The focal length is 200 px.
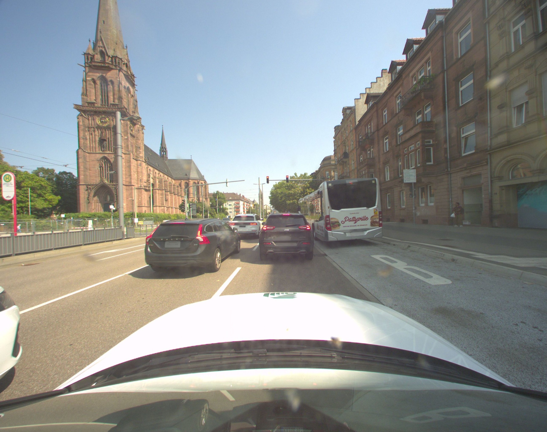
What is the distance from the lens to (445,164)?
16.2 metres

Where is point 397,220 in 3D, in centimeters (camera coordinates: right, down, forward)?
(1382, 61, 2345)

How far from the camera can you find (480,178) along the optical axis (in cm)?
1388

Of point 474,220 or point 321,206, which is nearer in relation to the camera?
point 321,206

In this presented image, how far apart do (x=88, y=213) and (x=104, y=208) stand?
41.8 ft

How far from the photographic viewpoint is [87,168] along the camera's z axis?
5612 centimetres

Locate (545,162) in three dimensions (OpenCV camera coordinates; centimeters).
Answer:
(1371, -265, 1048)

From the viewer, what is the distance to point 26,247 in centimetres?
877

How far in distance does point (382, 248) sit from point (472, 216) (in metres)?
12.5

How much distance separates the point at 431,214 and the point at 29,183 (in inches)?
2711

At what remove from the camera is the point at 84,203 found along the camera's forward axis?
55057 mm

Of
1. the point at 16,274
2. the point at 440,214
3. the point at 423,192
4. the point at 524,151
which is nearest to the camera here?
the point at 16,274

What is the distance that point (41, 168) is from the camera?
61.7 metres

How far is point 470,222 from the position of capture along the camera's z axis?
576 inches

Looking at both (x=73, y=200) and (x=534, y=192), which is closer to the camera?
(x=534, y=192)

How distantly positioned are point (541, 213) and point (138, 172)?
8105 centimetres

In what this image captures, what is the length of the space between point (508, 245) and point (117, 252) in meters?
16.4

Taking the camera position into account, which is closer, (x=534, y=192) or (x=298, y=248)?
(x=298, y=248)

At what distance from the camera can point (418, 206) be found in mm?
19592

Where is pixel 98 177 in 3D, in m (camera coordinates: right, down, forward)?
(-50.28, -10.37, 57.68)

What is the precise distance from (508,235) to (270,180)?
19165 millimetres

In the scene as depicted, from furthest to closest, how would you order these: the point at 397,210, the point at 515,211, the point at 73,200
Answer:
1. the point at 73,200
2. the point at 397,210
3. the point at 515,211

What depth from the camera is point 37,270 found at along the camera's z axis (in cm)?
680
